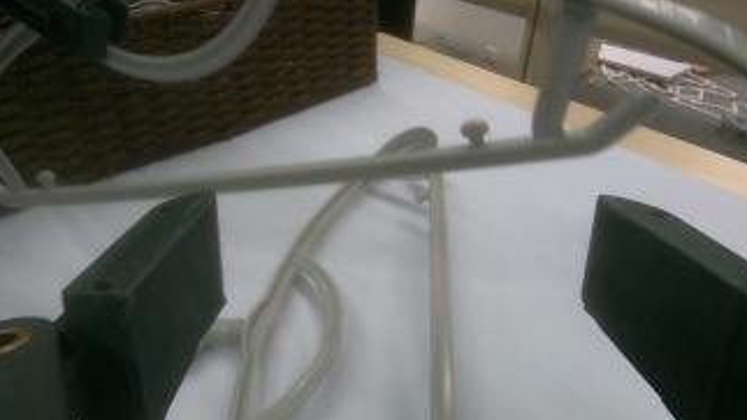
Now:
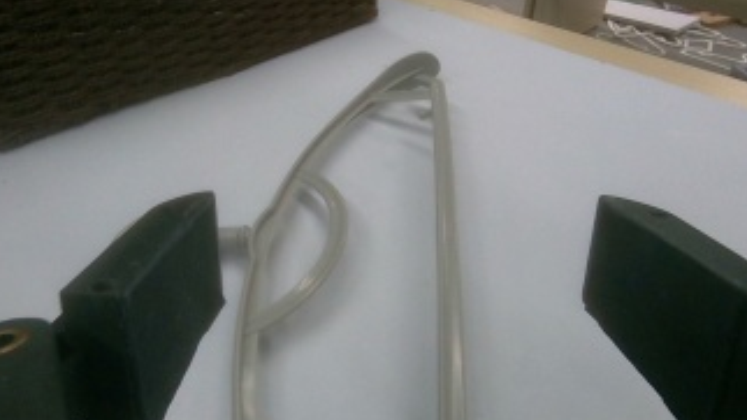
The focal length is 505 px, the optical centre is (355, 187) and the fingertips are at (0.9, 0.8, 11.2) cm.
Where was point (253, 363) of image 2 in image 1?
out of view
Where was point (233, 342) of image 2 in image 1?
out of view
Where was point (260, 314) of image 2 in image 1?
out of view
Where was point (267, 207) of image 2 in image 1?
[262, 298]
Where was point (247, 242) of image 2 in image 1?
[240, 337]
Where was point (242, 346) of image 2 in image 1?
out of view
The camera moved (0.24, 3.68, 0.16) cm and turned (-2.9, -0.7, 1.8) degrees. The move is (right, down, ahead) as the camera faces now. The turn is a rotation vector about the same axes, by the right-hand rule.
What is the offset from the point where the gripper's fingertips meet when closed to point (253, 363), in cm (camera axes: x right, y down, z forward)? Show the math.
Same point in image 1: out of view, so can't triangulate
Depth ≈ 21.4 cm
Right of the camera = (x − centre x) × depth ÷ focal length = (253 − 355) × 21.4 ÷ 505 = -4.3 cm
Down from the camera = (y − centre y) × depth ÷ focal length = (363 − 187) × 21.4 ÷ 505 = 7.5 cm
From the fingertips = (right, down, depth) − fingertips = (-4.3, 7.5, 21.4) − (0.9, 0.8, 11.2) = (-5.2, 6.7, 10.2) cm
Between the fingers? no
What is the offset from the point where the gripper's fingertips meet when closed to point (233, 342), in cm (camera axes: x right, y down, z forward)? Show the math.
Same point in image 1: out of view, so can't triangulate
Depth ≈ 22.0 cm
Right of the camera = (x − centre x) × depth ÷ focal length = (233 − 355) × 22.0 ÷ 505 = -5.3 cm
Down from the camera = (y − centre y) × depth ÷ focal length = (342 − 187) × 22.0 ÷ 505 = 6.8 cm
From the fingertips = (right, down, depth) − fingertips = (-5.3, 6.8, 22.0) − (0.9, 0.8, 11.2) = (-6.2, 6.0, 10.8) cm
Between the fingers? no
